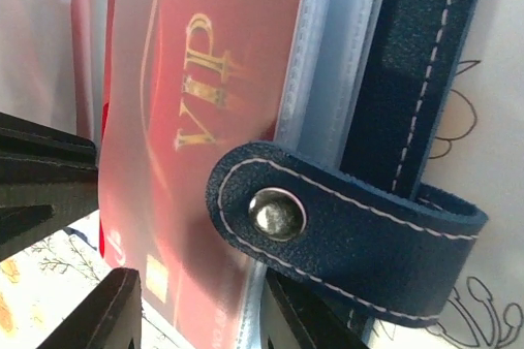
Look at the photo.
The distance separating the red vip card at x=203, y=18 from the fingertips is 2.2 inches.
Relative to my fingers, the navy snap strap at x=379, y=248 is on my right.
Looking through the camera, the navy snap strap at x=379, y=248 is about 2.7 inches away.
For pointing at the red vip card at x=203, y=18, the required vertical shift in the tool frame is up.
